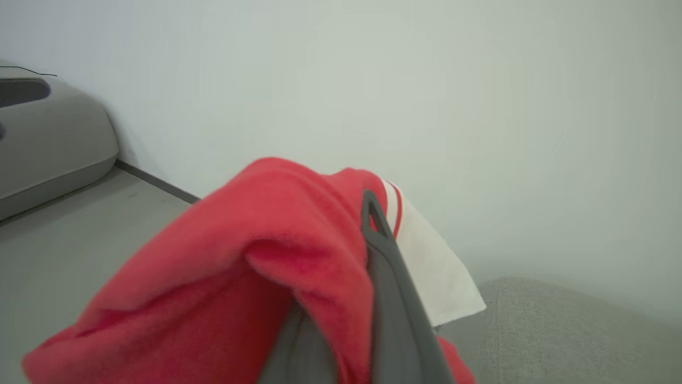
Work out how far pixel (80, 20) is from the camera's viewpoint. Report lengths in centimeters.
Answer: 79.7 centimeters
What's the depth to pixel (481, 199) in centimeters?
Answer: 48.8 centimeters
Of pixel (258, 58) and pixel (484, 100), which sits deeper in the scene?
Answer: pixel (258, 58)
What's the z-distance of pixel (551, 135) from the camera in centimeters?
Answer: 39.5 centimeters
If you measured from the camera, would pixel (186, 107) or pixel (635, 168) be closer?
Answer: pixel (635, 168)
